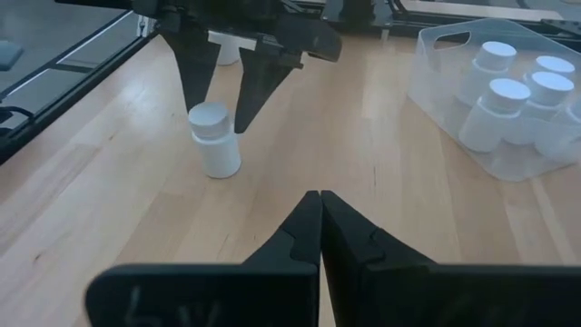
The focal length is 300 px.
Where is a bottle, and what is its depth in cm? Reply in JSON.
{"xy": [214, 136], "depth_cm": 26.5}
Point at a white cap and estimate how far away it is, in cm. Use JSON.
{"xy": [497, 54], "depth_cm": 32.7}
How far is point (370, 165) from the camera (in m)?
0.316
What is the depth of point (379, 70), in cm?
44.7
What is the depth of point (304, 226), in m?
0.077
